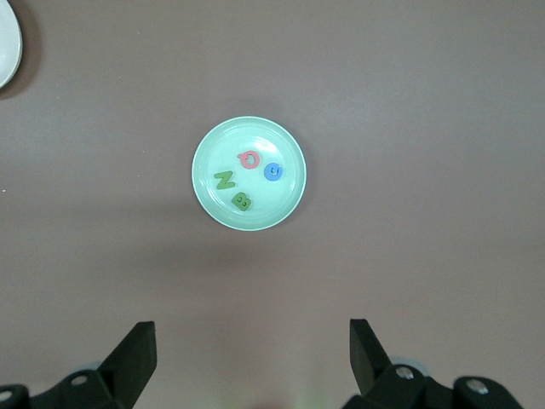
[request] Homework: in the wrist camera image, how far above or below the gripper axis is the mint green plate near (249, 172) in centimeters? Format: JSON Positive means down.
[reply] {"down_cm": -6.9}
[request] For the next grasp on the mint green plate, shift left or shift right? Format: JSON
[reply] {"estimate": "left"}
[request] Along the approach vector, what's the offset from the TCP to the mint green plate in centimeters? Format: JSON
[reply] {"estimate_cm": 43.9}
